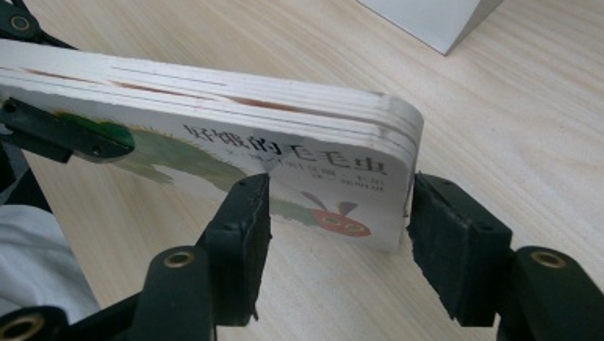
(1) Which is further into the scene, point x=79, y=236 or point x=523, y=185?
Solution: Point x=79, y=236
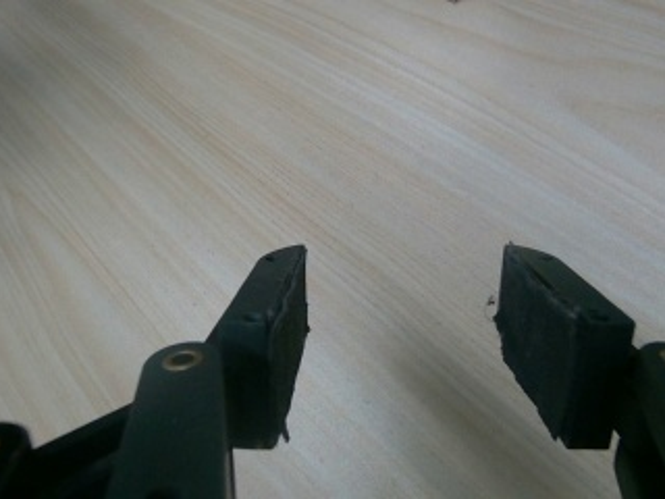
(2) Which is further into the scene, point x=341, y=337 or point x=92, y=263?
Solution: Point x=92, y=263
